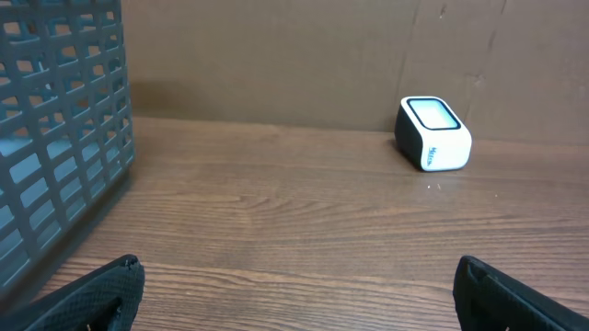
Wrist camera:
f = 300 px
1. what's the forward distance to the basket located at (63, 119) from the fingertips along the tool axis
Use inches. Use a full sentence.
Depth-wise, along the approach, the basket located at (63, 119) lies in front of the fingers by 6.8 inches.
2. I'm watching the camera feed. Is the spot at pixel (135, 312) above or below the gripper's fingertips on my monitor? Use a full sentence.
The spot at pixel (135, 312) appears below the gripper's fingertips in the photo.
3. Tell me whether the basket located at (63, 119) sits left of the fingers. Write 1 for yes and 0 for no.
1
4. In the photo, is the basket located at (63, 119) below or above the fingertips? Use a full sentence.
In the photo, the basket located at (63, 119) is above the fingertips.
